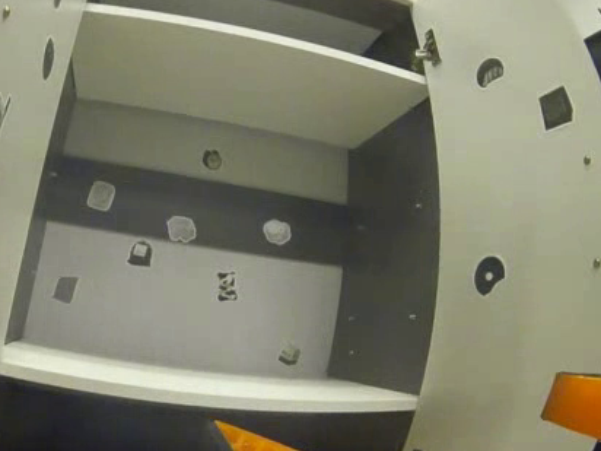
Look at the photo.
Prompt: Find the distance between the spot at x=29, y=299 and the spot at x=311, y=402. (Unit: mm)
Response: 443 mm.

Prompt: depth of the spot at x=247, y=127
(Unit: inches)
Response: 31.2 in.

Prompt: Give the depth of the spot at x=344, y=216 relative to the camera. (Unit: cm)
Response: 83.5 cm.

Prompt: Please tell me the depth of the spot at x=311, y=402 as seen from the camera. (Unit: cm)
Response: 44.7 cm.

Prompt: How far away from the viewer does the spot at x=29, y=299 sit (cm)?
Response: 59.3 cm.

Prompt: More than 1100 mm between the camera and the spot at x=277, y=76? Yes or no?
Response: No.

